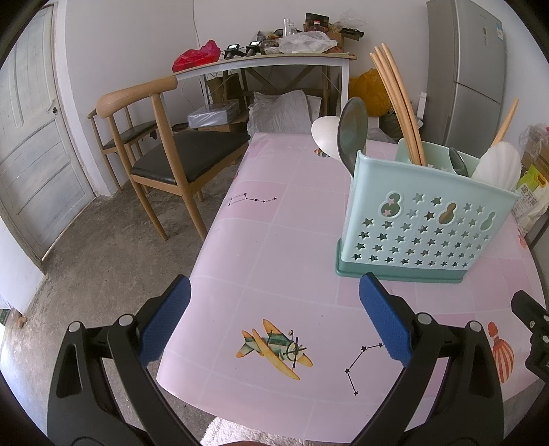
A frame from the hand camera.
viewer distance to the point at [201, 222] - 63.8 cm
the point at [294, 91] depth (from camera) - 131.1 cm
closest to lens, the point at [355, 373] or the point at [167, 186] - the point at [355, 373]
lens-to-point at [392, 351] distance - 6.2 cm
